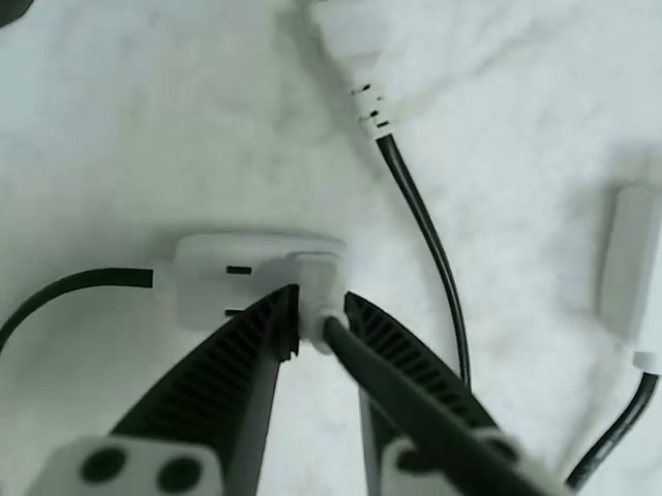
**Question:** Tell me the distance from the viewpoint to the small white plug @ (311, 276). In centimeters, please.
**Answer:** 13.4

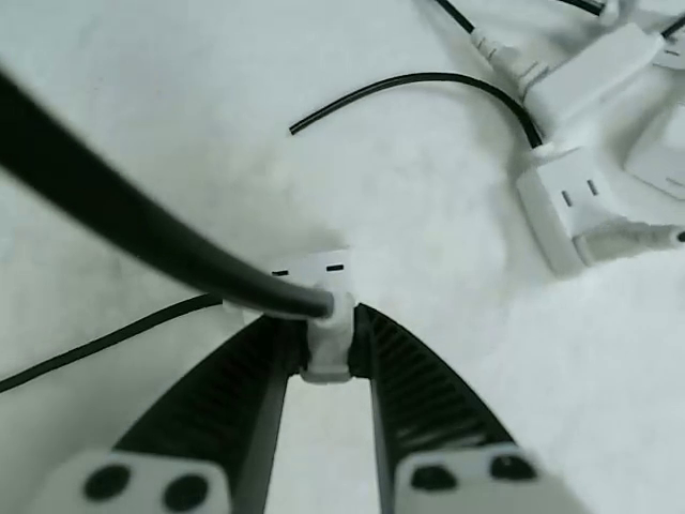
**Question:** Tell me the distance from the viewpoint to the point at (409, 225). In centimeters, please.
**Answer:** 21.6

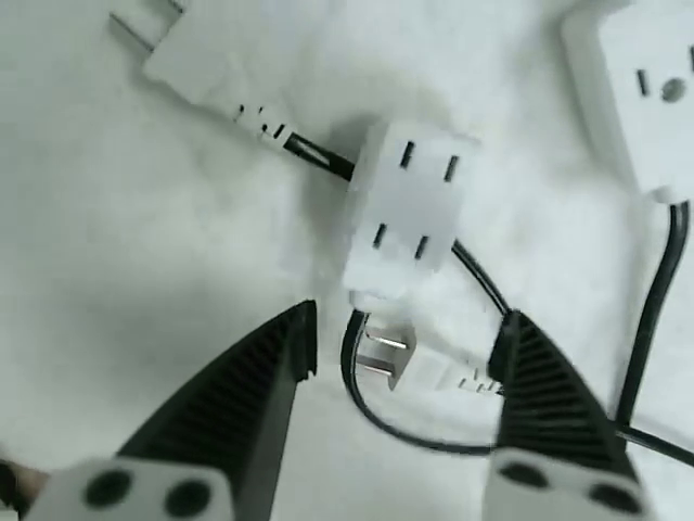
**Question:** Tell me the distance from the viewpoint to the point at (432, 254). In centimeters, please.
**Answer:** 13.3

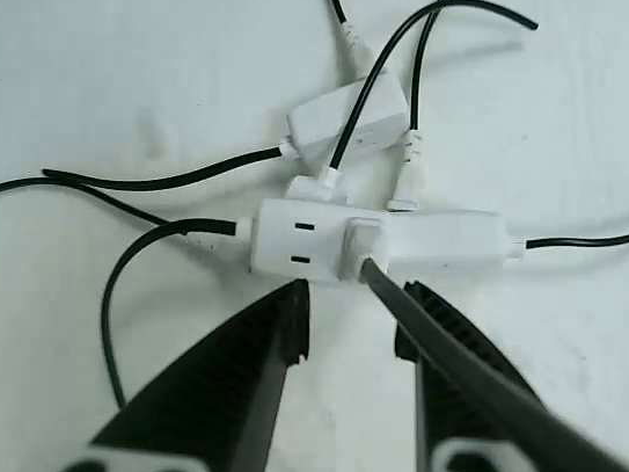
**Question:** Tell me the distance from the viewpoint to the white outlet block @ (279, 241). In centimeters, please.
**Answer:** 19.8

